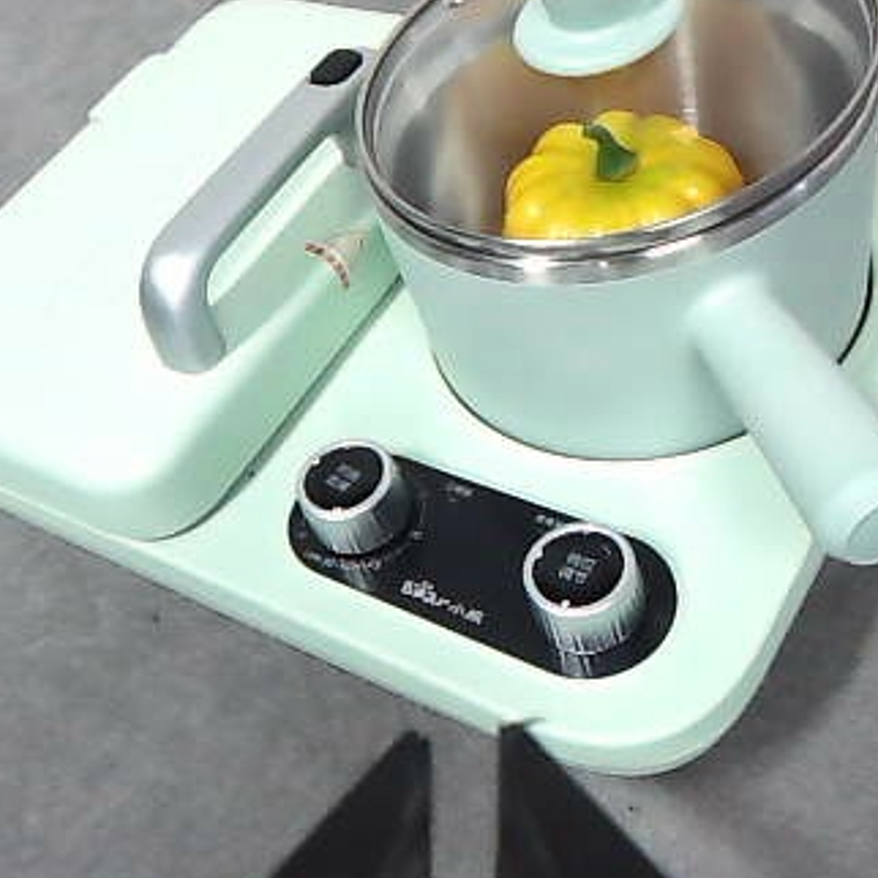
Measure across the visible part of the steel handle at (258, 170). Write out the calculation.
Physical size ≈ 12.3 cm
Edge pixels: (158, 352), (322, 56)
Apparent size = sqrt((322 - 158)^2 + (352 - 56)^2) = 338 px
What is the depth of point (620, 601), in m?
0.343
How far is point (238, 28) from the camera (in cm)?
53.9
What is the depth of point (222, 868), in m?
0.398
